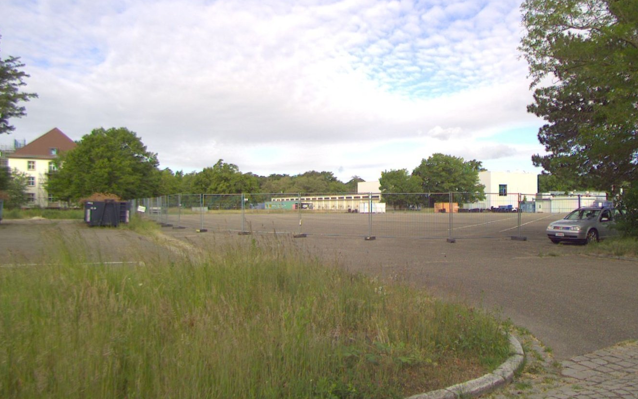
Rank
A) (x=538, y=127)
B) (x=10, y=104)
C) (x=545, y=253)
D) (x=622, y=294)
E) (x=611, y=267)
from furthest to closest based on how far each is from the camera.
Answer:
(x=10, y=104)
(x=538, y=127)
(x=545, y=253)
(x=611, y=267)
(x=622, y=294)

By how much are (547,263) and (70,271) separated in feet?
34.7

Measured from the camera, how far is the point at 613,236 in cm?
1560

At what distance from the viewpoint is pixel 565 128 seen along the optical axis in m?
21.6

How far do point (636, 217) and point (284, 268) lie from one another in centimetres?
1439

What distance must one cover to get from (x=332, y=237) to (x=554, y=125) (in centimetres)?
1199

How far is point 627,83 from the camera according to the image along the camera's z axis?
1246 cm

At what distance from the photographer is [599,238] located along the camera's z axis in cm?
1619

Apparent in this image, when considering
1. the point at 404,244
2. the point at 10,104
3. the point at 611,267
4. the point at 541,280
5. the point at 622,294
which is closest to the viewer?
the point at 622,294

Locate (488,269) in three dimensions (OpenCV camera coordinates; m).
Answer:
(3.94, 1.55, 10.76)

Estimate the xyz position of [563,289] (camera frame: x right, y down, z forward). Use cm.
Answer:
(442, 156, 827)

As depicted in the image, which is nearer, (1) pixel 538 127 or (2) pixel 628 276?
(2) pixel 628 276

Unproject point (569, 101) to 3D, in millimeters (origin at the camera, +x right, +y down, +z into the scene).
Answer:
(11927, -4463, 21677)

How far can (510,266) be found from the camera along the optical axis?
1103cm

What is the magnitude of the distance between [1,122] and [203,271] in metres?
93.0

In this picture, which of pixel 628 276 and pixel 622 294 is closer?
pixel 622 294

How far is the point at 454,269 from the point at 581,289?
119 inches

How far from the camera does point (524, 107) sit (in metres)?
23.6

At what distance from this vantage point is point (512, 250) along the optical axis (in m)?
15.3

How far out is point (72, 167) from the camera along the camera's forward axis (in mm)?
72554

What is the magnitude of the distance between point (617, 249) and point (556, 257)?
224 cm

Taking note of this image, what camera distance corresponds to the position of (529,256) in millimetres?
13393
